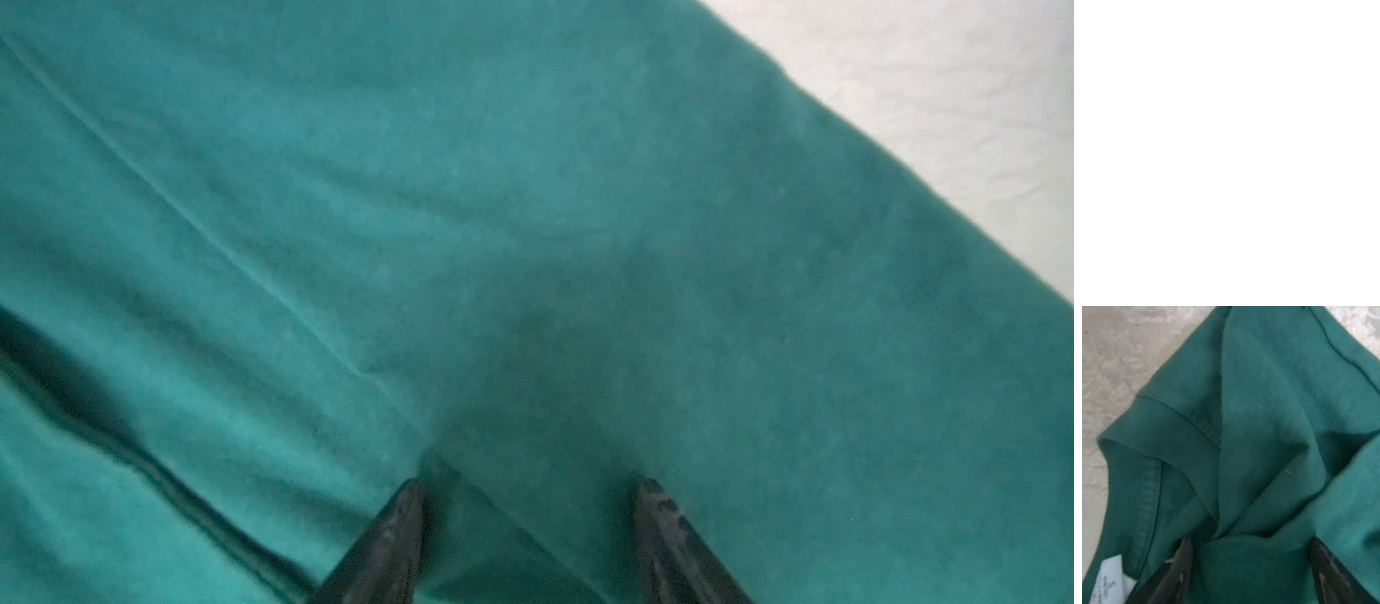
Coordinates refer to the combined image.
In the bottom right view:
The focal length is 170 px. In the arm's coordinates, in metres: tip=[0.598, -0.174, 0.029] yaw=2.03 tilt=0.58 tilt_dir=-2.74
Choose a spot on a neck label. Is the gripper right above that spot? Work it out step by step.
Neck label: pixel (1111, 579)
Spot straight below the gripper: (1250, 546)
Error right in the image ≈ -0.073 m
Error up in the image ≈ -0.013 m
Image right, in the arm's axes = (cos(yaw), sin(yaw)) = (cos(2.03), sin(2.03)) = (-0.443, 0.896)
Image up, in the arm's axes = (-sin(yaw), cos(yaw)) = (-0.896, -0.443)
Move = error right × image right + error up × image up = -0.073 × (-0.443, 0.896) + (-0.013) × (-0.896, -0.443) = (0.044, -0.060) m
Goal = tip + move = (0.598, -0.174) + (0.044, -0.060) = (0.642, -0.234) m
Distance to move = √(0.044² + (-0.060)²) = 0.074 m
Lined up (within 0.02 m)? 0.074 ≥ 0.02, so no
